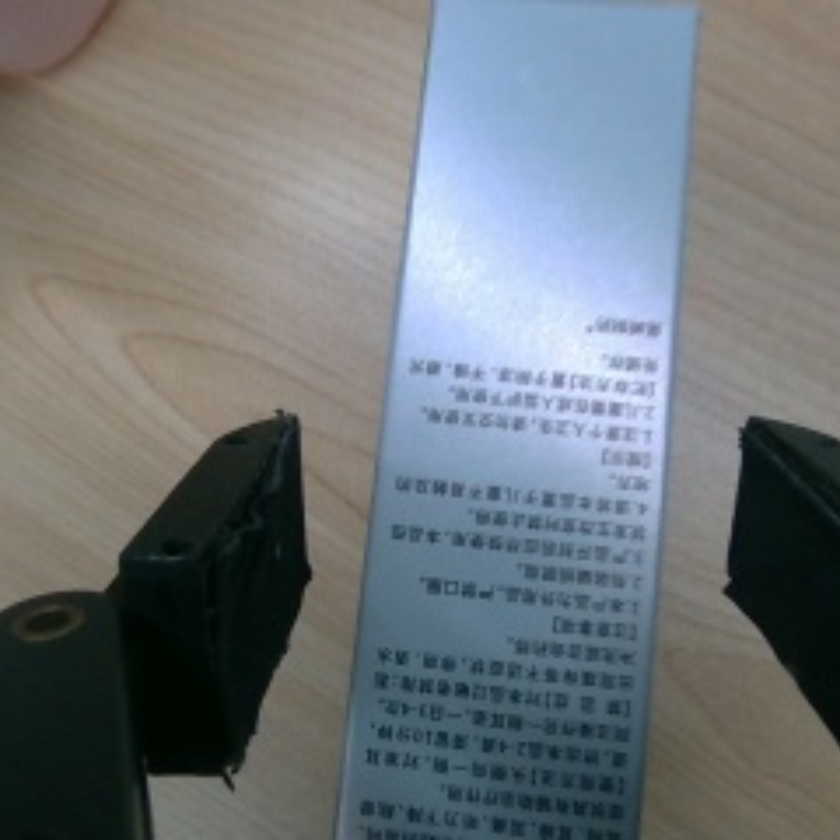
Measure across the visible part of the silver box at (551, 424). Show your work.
Actual size ≈ 3.3 cm
Edges: (383, 411), (665, 433)
Size in pixels = √((665 − 383)² + (433 − 411)²) = 283 px
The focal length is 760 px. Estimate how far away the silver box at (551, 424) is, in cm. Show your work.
Depth = focal length × actual size / size in pixels = 760 × 3.3 / 283 = 8.9 cm
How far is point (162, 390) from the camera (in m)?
0.183
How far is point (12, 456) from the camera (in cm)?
18.2
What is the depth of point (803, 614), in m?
0.085
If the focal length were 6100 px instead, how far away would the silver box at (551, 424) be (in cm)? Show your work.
Depth = focal length × actual size / size in pixels = 6100 × 3.3 / 283 = 71.1 cm
